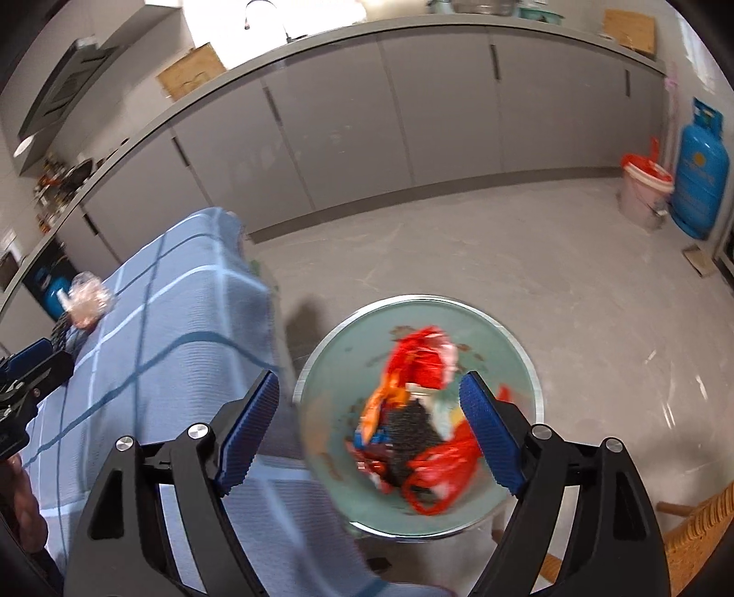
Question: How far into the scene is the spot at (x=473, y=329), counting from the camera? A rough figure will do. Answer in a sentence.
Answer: Looking through the camera, the spot at (x=473, y=329) is about 27cm away.

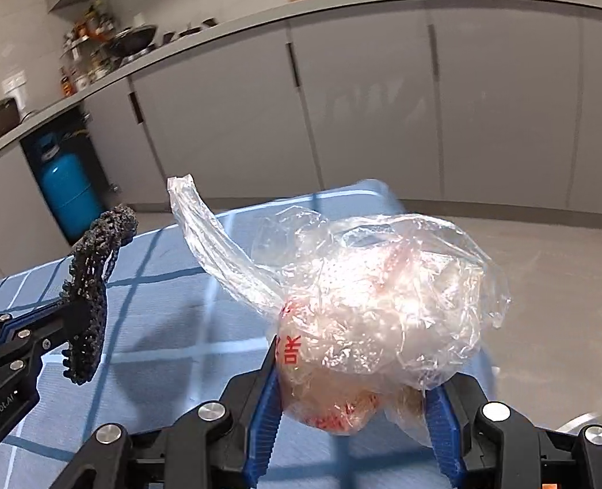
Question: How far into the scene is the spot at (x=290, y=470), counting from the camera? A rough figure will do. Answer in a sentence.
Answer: Looking through the camera, the spot at (x=290, y=470) is about 18cm away.

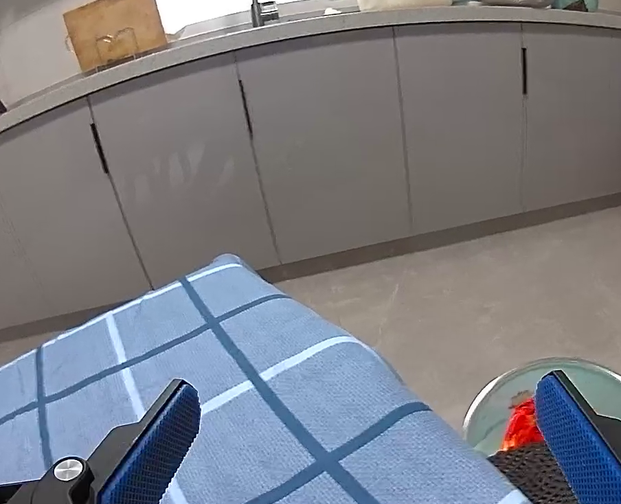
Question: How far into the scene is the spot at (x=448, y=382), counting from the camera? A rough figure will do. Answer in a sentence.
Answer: Looking through the camera, the spot at (x=448, y=382) is about 92cm away.

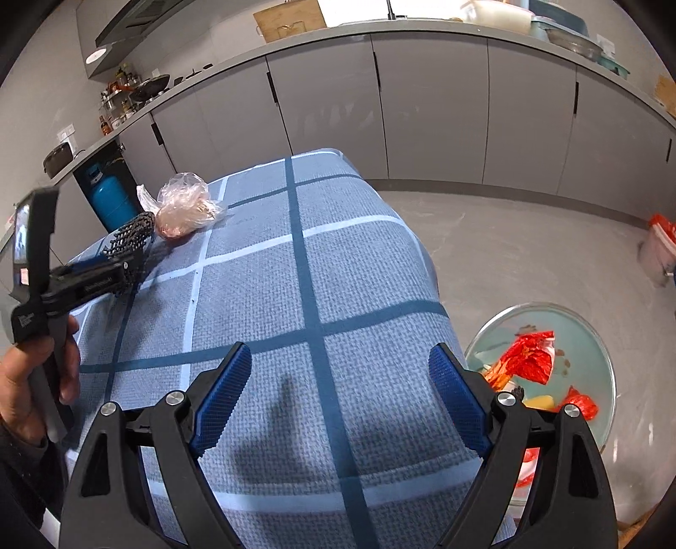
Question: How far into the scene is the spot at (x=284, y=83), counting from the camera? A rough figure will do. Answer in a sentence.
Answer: Looking through the camera, the spot at (x=284, y=83) is about 84cm away.

